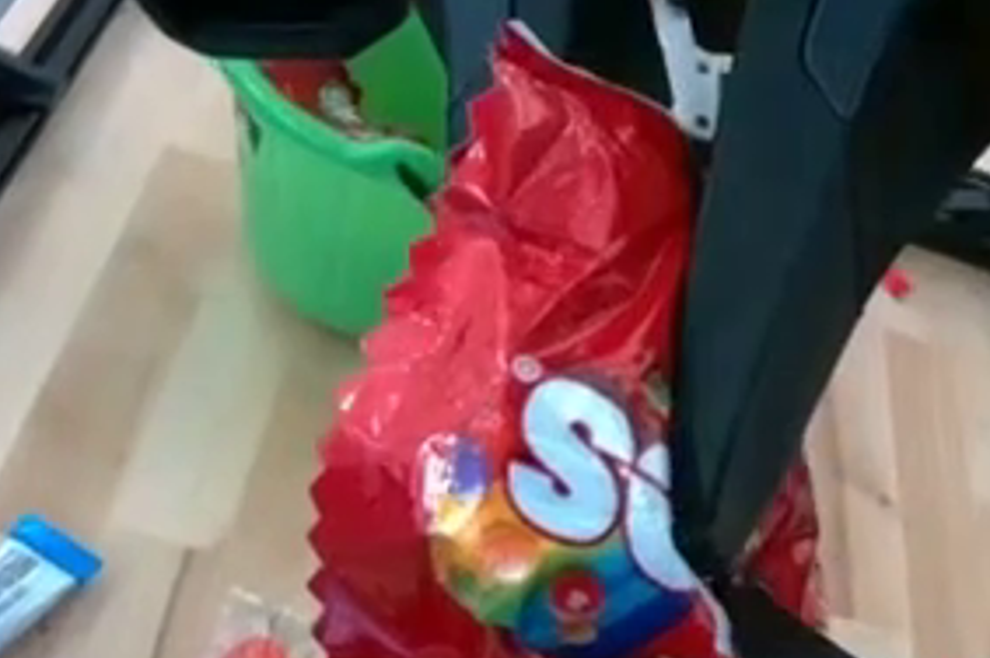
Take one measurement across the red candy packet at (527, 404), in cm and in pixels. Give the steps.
Actual size ≈ 2.6 cm
Edges: (336, 421), (667, 392)
Size in pixels = √((667 - 336)² + (421 - 392)²) = 332 px
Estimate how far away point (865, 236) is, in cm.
10.5
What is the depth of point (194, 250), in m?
0.51
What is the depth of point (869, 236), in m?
0.11
